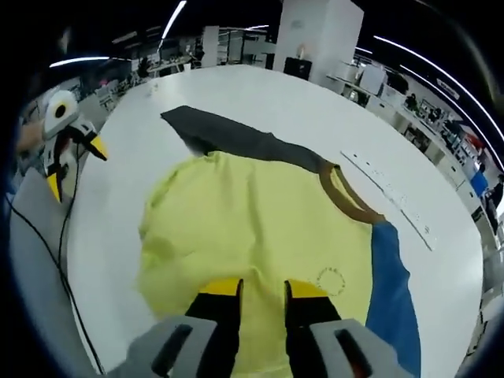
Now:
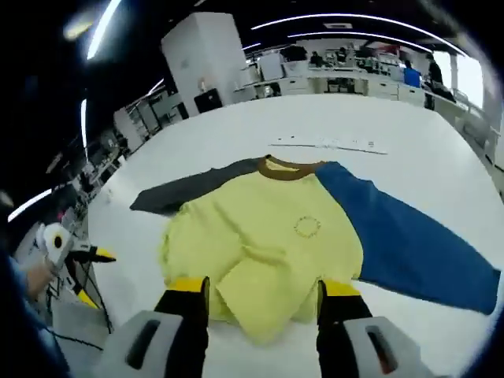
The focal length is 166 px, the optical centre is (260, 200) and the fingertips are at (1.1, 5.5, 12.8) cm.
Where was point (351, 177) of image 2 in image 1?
[397, 256]
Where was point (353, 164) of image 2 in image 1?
[403, 241]
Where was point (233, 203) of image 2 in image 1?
[271, 194]
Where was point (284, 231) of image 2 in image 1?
[305, 272]
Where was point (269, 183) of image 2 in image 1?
[323, 199]
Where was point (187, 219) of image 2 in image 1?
[210, 170]
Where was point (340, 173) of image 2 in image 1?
[392, 245]
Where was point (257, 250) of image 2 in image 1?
[267, 283]
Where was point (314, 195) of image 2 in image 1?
[357, 251]
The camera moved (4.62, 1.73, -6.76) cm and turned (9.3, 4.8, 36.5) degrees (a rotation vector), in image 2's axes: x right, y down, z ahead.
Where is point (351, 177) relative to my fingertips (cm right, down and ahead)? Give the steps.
Match in image 1: (397, 256)
Lens distortion: too large to triangulate
Depth by eye ≈ 24.7 cm
Right of the camera ≈ 15.2 cm
Down from the camera ≈ -3.9 cm
From the fingertips = (right, down, depth) − fingertips = (15.2, -3.9, 24.7) − (1.1, 5.5, 12.8) = (14.1, -9.4, 11.9) cm
Between the fingers? no
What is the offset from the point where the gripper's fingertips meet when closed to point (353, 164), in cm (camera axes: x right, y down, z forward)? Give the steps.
Match in image 1: (403, 241)
Lens distortion: too large to triangulate
Depth by eye ≈ 28.0 cm
Right of the camera ≈ 17.9 cm
Down from the camera ≈ -7.1 cm
From the fingertips = (right, down, depth) − fingertips = (17.9, -7.1, 28.0) − (1.1, 5.5, 12.8) = (16.8, -12.6, 15.2) cm
Between the fingers? no
